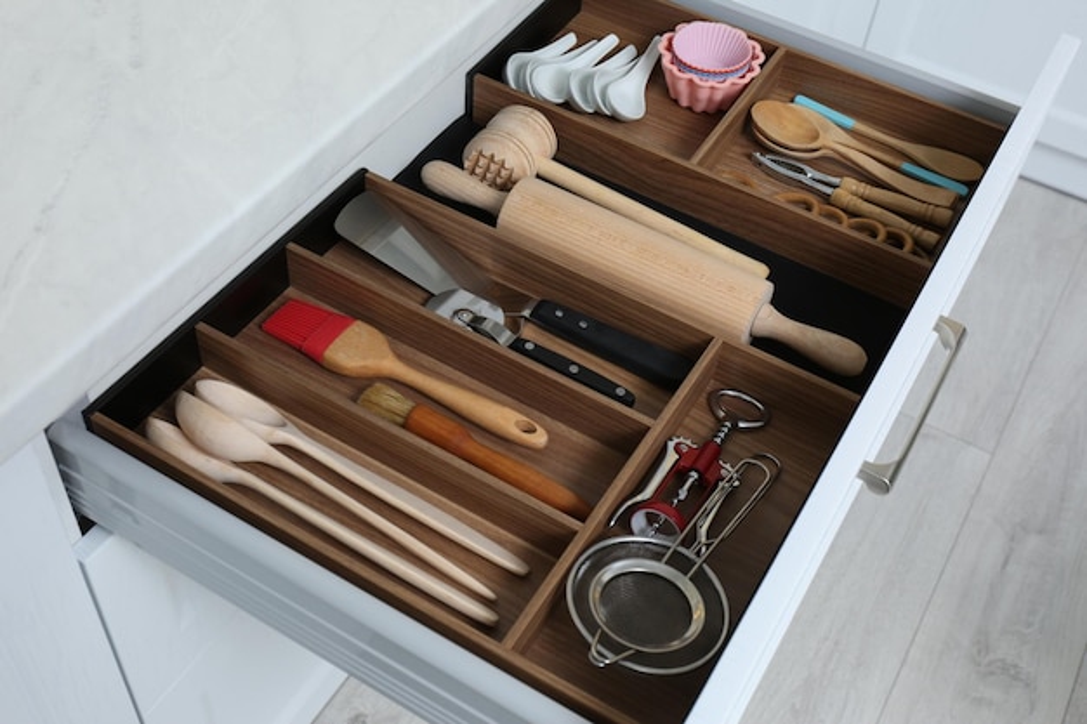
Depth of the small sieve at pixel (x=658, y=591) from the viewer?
129.6 cm

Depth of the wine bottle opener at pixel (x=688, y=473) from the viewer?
136.3 cm

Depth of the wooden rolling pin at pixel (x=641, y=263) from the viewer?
143.7 cm

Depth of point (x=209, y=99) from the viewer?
123.7 cm

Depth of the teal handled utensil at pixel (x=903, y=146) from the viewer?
162.0 cm

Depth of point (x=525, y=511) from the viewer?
130.6 cm

